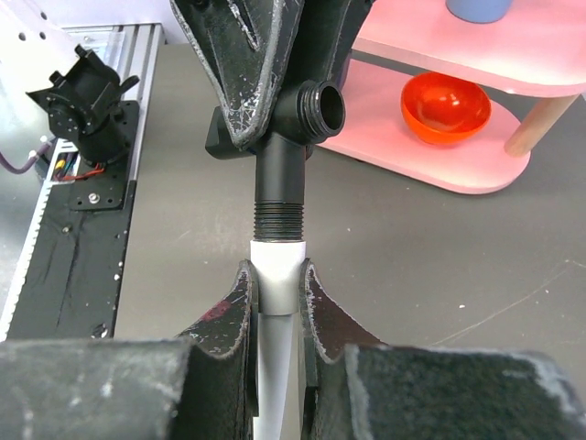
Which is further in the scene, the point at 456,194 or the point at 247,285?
the point at 456,194

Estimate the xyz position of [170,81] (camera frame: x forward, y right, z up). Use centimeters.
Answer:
(60.7, -20.8, 24.1)

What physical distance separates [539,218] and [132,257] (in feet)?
1.749

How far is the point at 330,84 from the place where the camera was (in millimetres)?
132

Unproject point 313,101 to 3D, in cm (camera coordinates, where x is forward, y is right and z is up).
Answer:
(12.7, 0.7, 4.3)

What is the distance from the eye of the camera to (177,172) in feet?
1.686

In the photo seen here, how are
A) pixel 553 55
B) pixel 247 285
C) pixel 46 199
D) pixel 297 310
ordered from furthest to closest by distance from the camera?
pixel 46 199
pixel 553 55
pixel 297 310
pixel 247 285

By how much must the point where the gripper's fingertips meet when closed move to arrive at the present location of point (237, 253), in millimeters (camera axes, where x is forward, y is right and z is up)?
(303, -66, -18)

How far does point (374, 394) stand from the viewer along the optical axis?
31 mm

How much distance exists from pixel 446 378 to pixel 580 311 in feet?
1.659

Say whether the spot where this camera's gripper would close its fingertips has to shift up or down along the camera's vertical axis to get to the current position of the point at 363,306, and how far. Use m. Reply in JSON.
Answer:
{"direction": "down", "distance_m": 0.077}

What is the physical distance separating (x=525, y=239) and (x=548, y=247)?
2.8 cm

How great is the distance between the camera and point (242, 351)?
73 mm

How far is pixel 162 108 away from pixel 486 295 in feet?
1.769

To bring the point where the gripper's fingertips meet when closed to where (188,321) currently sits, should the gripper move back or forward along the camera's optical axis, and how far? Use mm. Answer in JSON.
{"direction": "forward", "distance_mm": 262}

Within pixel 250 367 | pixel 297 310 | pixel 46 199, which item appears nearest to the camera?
pixel 250 367

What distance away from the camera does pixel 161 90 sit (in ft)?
1.961

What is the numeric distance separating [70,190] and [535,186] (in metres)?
0.648

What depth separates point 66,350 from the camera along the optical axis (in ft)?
0.112

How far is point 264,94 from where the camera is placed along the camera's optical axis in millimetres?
130

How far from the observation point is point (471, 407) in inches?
1.19

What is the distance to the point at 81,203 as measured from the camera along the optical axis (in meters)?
0.482

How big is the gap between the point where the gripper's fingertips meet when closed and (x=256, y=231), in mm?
20

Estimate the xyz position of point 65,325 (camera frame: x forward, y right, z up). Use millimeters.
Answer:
(407, -261, -118)

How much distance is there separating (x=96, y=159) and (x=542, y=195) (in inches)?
24.33

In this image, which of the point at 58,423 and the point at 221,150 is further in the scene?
the point at 221,150

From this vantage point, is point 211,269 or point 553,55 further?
point 211,269
